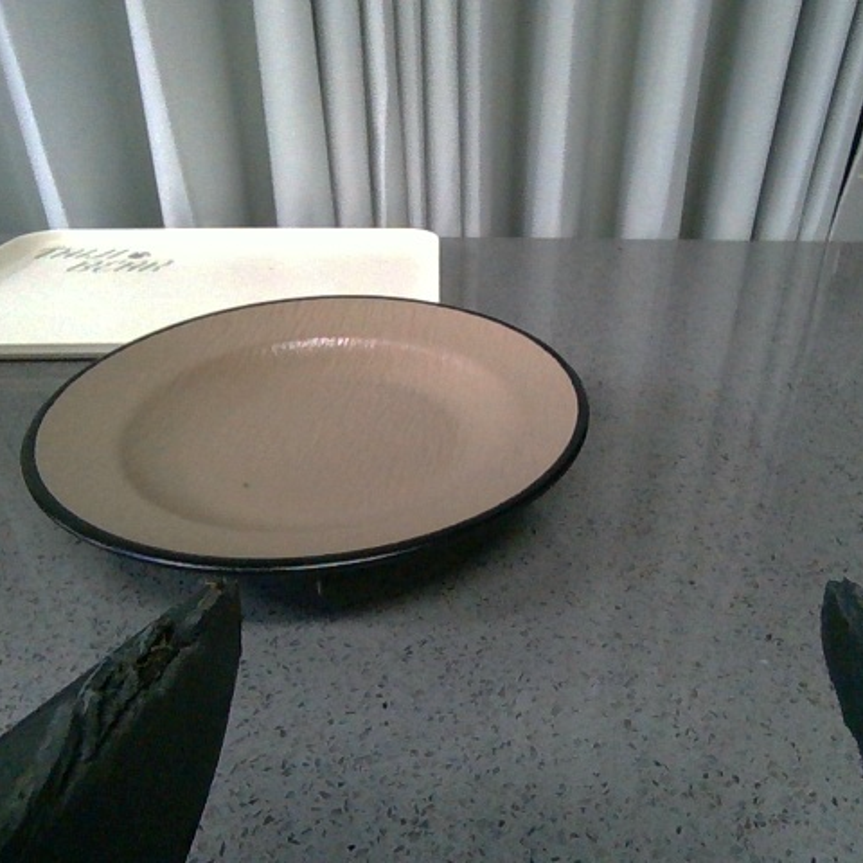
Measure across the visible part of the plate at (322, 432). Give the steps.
Real size ≈ 21.5 cm
Edge pixels: (21, 452), (586, 416)
Size in the image = √((586 - 21)² + (452 - 416)²) = 566 px
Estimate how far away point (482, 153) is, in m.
0.667
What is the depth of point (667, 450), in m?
0.361
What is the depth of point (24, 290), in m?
0.555
